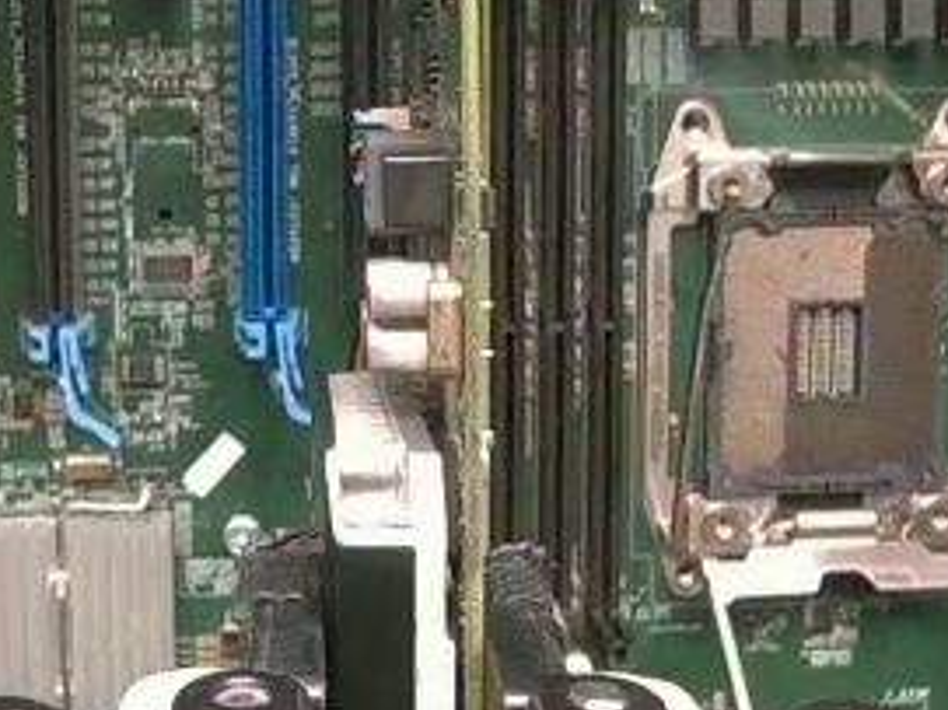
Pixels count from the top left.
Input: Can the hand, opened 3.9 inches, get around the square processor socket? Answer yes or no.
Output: Yes
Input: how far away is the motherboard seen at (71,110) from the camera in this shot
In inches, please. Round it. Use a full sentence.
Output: The camera is separated from the motherboard seen at (71,110) by 11 inches.
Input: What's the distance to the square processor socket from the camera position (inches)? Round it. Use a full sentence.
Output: In this image, the depth of the square processor socket is roughly 11 inches.
